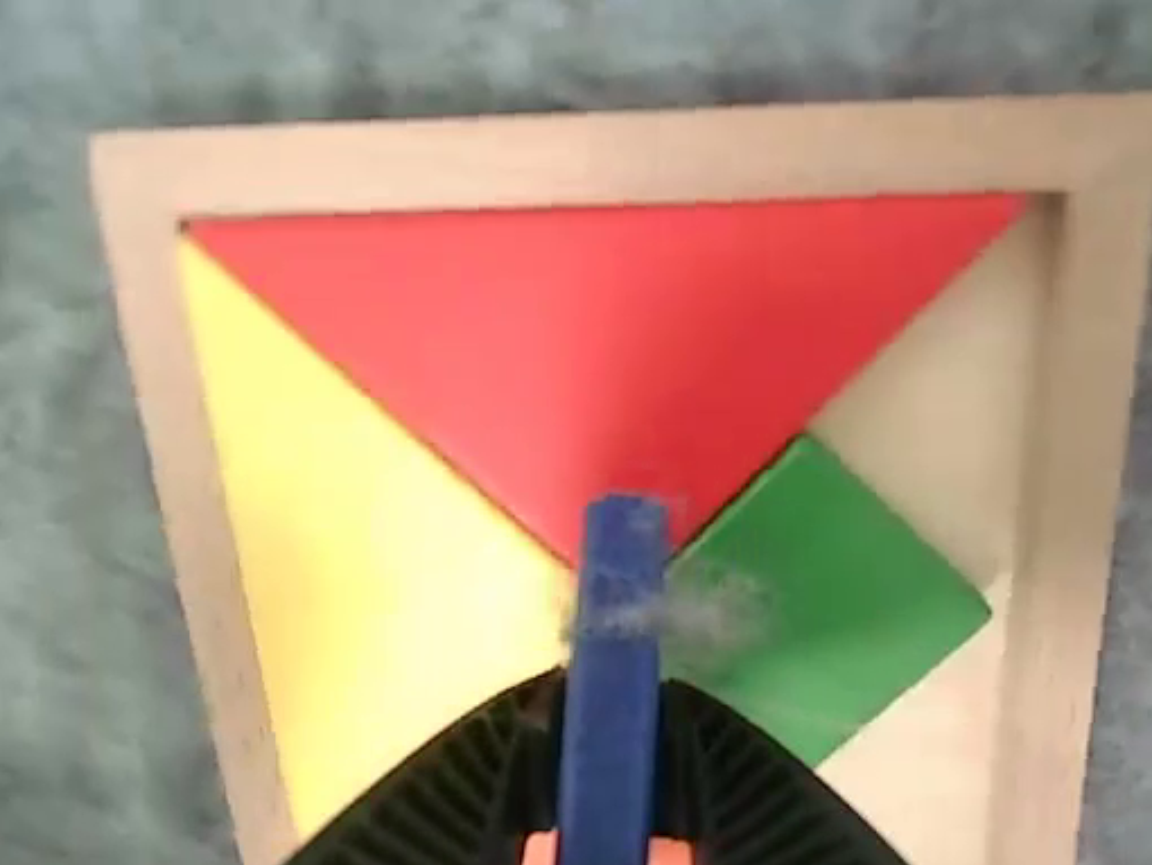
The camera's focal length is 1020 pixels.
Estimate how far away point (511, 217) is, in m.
0.12
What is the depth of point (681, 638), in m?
0.14
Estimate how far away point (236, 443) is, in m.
0.14
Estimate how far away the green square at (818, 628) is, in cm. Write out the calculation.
Physical size ≈ 3.5 cm
Edges: (714, 524), (893, 703)
Apparent size = √((893 - 714)² + (703 - 524)²) = 253 px
Distance from the camera = focal length · physical size / apparent size = 1020 · 3.5 / 253 = 14.1 cm
